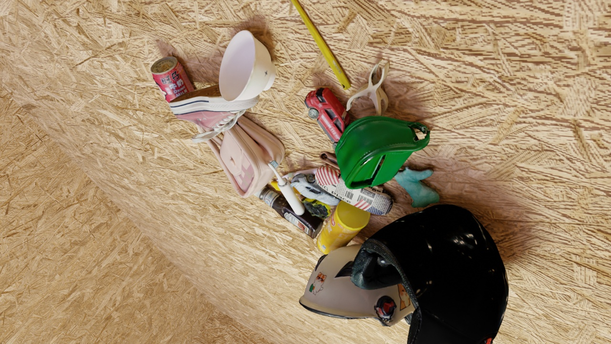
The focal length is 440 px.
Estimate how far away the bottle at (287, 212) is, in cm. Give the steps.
Endpoints: (262, 190), (319, 231)
Real size ~ 18.0 cm
Size in the image = sqrt((319 - 262)**2 + (231 - 190)**2) = 70 px
Depth = focal length * real size / size in the image = 440 * 18.0 / 70 = 113.1 cm
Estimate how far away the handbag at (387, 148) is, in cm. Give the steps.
Endpoints: (335, 146), (426, 146)
Real size ~ 13.9 cm
Size in the image = 426 - 335 = 91 px
Depth = focal length * real size / size in the image = 440 * 13.9 / 91 = 67.2 cm
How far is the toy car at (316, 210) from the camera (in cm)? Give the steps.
Endpoints: (301, 200), (331, 212)
Real size ~ 7.3 cm
Size in the image = sqrt((331 - 301)**2 + (212 - 200)**2) = 32 px
Depth = focal length * real size / size in the image = 440 * 7.3 / 32 = 100.4 cm
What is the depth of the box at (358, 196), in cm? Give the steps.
Endpoints: (314, 175), (391, 207)
Real size ~ 16.2 cm
Size in the image = sqrt((391 - 314)**2 + (207 - 175)**2) = 83 px
Depth = focal length * real size / size in the image = 440 * 16.2 / 83 = 85.9 cm
